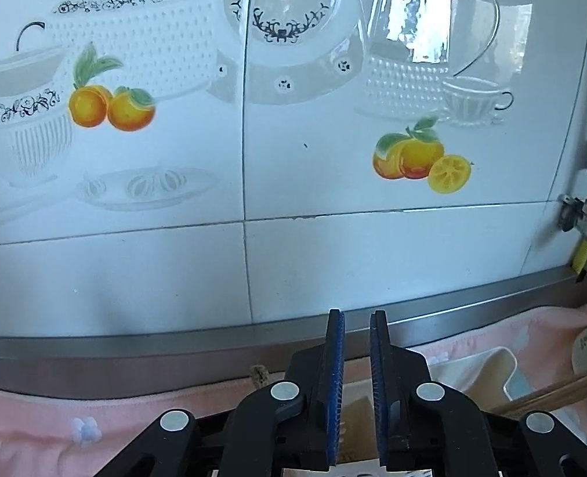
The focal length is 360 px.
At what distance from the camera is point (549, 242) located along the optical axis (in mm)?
369

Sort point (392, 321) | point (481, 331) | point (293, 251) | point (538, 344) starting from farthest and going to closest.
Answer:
point (538, 344)
point (481, 331)
point (392, 321)
point (293, 251)

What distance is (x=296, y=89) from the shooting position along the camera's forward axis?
0.226m

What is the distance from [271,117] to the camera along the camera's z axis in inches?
9.20

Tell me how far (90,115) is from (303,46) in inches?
5.96

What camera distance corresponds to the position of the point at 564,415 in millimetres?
313

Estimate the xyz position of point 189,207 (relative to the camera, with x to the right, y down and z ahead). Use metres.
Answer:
(-0.077, -0.022, 0.257)

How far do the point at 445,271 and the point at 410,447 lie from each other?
316 millimetres

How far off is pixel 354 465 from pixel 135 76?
0.923 feet

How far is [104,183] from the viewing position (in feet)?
0.761

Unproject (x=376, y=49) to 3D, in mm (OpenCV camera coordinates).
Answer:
(54, -132, 219)

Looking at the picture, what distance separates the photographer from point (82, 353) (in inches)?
11.20

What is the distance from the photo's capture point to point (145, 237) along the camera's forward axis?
261 millimetres

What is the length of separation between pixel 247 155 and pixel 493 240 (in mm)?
272

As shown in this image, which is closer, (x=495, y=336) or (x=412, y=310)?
(x=412, y=310)

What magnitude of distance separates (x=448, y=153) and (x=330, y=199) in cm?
10.9

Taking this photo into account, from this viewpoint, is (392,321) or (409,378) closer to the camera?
(409,378)

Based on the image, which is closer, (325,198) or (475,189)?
(325,198)

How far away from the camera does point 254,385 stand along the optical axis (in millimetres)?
321

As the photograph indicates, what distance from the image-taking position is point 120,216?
0.248 m

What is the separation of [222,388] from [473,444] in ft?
0.973

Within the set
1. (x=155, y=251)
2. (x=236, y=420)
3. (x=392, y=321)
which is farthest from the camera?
(x=392, y=321)

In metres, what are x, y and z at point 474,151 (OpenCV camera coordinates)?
(0.156, -0.077, 0.278)
